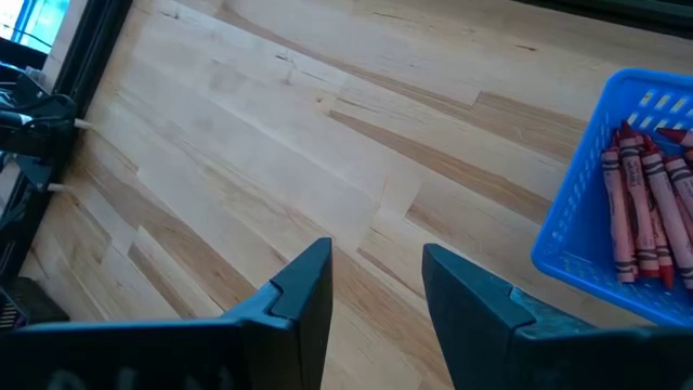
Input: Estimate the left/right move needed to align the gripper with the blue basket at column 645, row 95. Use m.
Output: It's 0.145 m right.
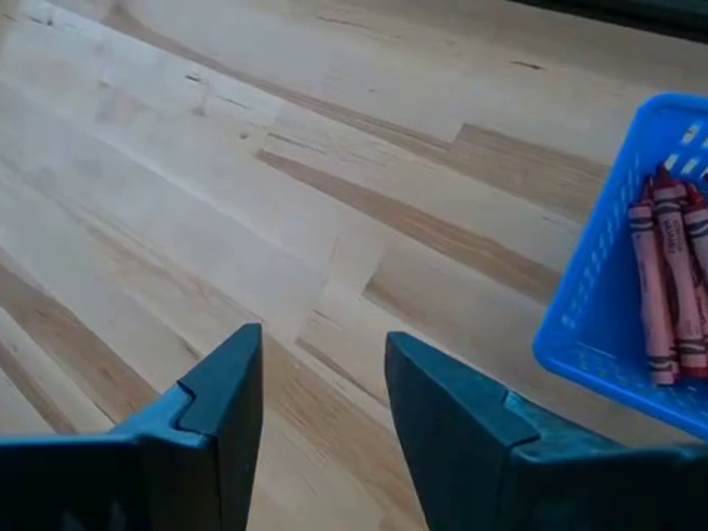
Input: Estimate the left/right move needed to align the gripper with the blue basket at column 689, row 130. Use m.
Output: It's 0.145 m right.
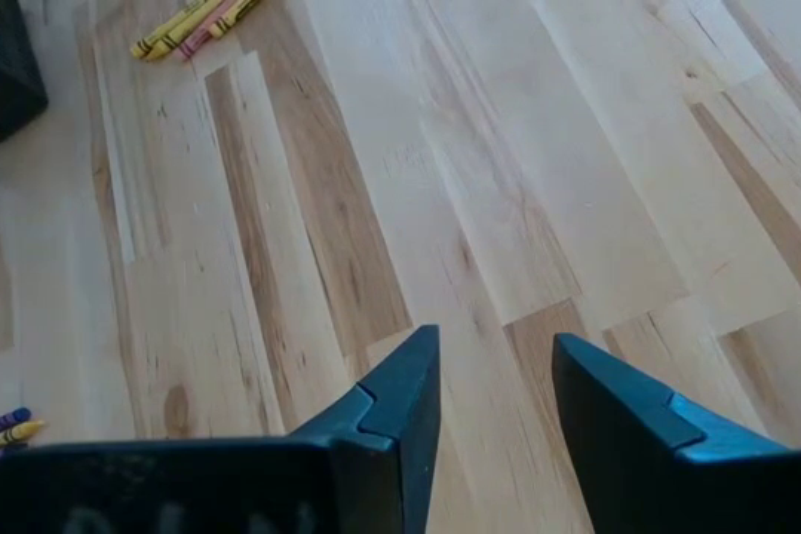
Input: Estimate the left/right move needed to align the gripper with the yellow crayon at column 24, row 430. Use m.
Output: It's 0.285 m left.
